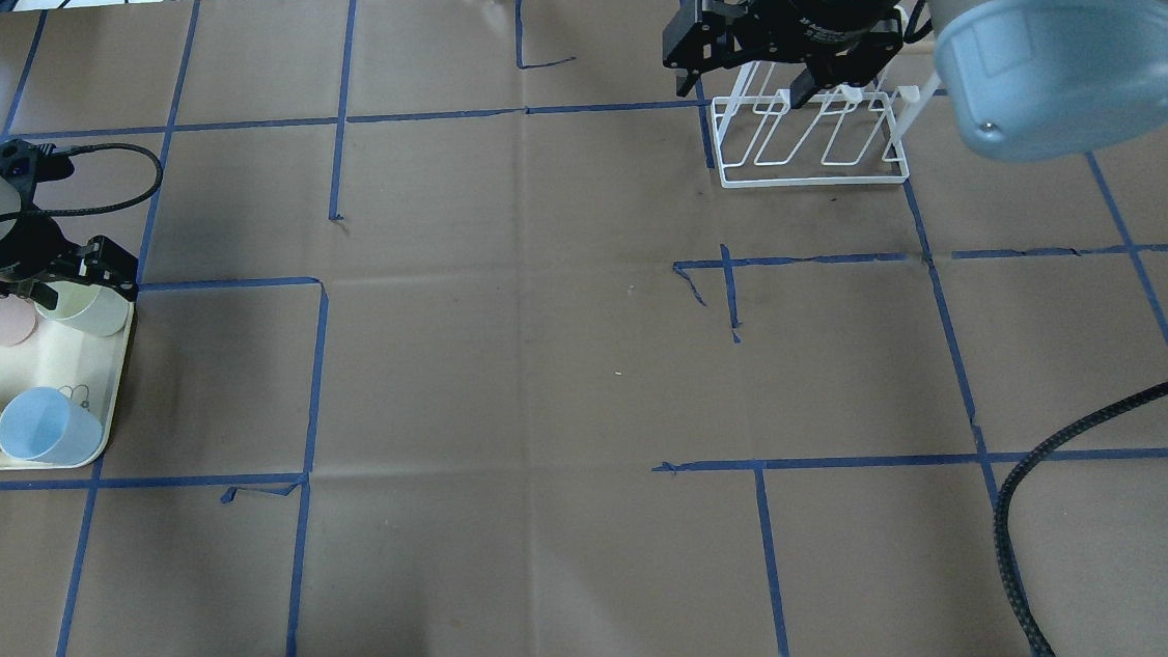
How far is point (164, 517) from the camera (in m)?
0.791
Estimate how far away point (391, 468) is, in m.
0.796
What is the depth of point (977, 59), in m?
0.275
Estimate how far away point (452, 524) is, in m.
0.770
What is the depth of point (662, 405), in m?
0.806
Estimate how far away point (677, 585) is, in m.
0.735
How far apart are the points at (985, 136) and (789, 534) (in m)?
0.569
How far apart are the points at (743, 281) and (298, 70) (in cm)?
67.7
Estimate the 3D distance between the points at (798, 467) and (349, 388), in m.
0.502
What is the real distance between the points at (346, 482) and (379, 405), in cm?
9.0
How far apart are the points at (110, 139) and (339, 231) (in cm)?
36.9
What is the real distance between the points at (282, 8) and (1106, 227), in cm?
113.1
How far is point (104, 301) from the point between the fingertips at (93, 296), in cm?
2.6
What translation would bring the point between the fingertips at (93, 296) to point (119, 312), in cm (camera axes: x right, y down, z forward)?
0.0, 2.1, 5.4
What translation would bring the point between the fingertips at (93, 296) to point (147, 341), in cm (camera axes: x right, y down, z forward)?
2.6, 5.6, 6.8
